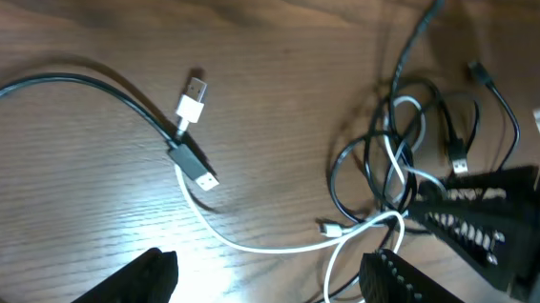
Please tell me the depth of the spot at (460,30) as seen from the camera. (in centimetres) 27.9
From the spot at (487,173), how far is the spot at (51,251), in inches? 11.9
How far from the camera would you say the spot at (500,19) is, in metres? 0.295
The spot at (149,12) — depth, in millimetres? 183
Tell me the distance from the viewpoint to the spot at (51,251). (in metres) 0.189
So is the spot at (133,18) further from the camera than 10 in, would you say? no
